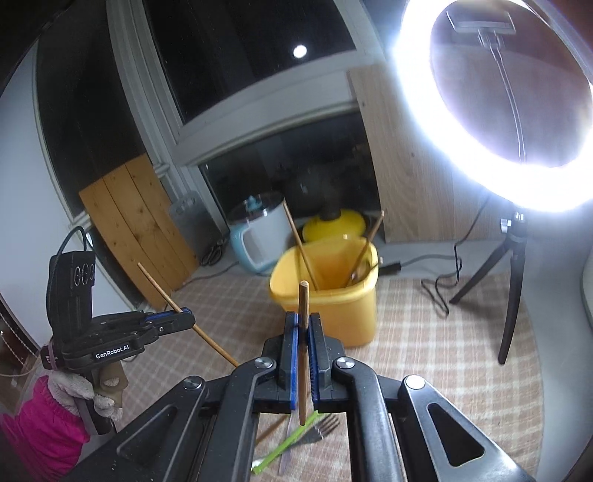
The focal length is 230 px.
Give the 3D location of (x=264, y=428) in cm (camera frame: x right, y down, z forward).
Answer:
(-5.0, 25.3, 26.7)

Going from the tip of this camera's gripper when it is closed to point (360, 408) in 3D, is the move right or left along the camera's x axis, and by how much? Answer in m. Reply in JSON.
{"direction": "right", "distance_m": 0.017}

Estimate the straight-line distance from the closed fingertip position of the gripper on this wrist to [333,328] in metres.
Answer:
0.195

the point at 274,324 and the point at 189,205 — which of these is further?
the point at 189,205

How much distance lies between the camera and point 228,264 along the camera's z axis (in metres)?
0.704

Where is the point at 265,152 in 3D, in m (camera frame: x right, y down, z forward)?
(-0.099, -0.319, 0.632)

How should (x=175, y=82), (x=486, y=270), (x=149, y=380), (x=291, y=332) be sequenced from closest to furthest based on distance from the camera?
(x=291, y=332)
(x=486, y=270)
(x=149, y=380)
(x=175, y=82)

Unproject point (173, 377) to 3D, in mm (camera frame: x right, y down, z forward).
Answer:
(-270, 259, 388)

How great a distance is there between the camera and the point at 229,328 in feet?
1.531

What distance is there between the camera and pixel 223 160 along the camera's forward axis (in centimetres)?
70.0

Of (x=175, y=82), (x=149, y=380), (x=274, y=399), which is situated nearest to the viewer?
(x=274, y=399)

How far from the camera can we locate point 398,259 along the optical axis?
0.473 m

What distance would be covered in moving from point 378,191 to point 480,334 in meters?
0.363

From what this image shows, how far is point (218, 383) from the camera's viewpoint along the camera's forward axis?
0.071 m

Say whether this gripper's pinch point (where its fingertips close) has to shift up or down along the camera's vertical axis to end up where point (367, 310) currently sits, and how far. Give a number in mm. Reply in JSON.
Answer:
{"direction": "down", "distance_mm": 32}

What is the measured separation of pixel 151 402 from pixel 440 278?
0.654m

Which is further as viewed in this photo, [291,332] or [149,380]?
[149,380]

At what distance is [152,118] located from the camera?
571 mm

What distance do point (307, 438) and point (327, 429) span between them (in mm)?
29

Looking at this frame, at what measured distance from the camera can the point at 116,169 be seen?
1.596 ft

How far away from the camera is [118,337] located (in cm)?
14.1

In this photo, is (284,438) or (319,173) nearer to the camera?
(284,438)

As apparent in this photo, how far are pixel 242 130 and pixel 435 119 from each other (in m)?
0.482

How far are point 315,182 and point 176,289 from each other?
56.5 cm

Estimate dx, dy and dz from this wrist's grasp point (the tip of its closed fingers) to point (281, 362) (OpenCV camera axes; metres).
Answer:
(-0.008, 0.004, -0.048)

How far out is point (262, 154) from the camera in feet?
2.100

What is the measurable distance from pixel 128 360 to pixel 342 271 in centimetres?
62.6
